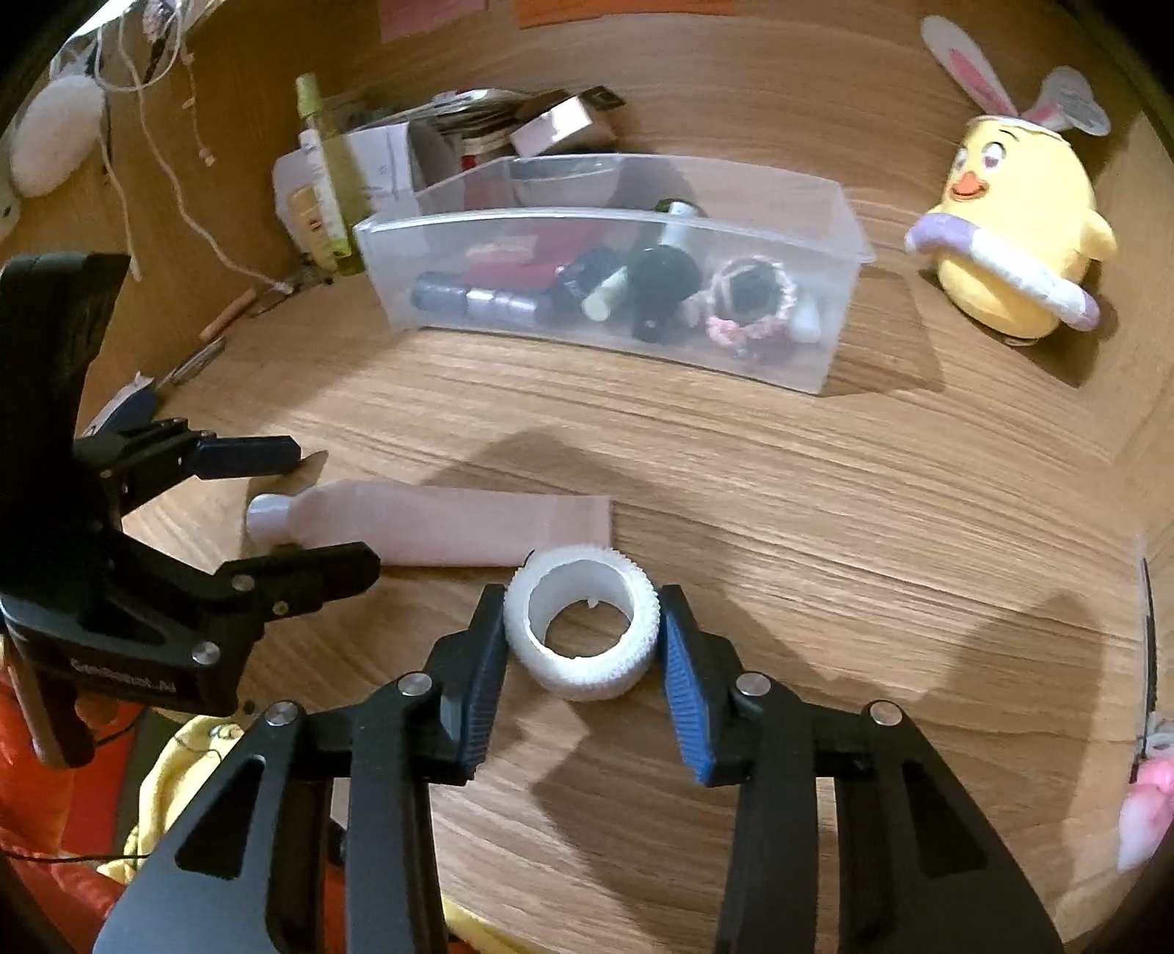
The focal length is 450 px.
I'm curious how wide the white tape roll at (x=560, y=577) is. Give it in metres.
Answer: Probably around 0.04 m.
